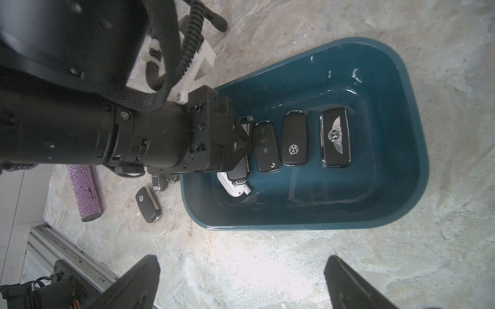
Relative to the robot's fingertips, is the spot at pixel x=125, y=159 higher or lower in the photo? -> Higher.
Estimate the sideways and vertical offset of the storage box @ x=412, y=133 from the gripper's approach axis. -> Right by 13.4 cm, up by 4.5 cm.
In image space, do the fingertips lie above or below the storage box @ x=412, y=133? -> Below.
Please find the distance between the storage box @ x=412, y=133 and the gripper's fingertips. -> About 15.8 cm.
